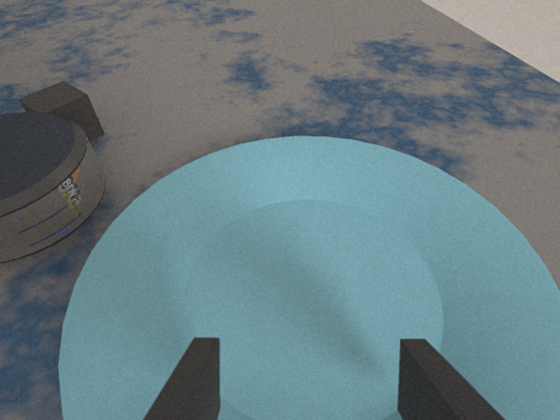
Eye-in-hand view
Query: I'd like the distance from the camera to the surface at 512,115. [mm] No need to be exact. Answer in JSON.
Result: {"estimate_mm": 251}
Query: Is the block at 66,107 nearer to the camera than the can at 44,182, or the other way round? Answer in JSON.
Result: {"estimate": "can"}
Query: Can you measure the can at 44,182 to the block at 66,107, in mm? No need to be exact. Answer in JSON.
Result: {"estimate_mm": 78}
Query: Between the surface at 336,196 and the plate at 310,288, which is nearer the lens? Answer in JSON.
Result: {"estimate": "plate at 310,288"}
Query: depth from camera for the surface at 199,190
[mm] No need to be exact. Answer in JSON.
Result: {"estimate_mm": 188}
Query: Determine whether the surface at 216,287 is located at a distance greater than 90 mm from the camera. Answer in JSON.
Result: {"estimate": true}
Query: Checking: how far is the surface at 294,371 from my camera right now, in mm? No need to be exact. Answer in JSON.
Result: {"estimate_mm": 132}
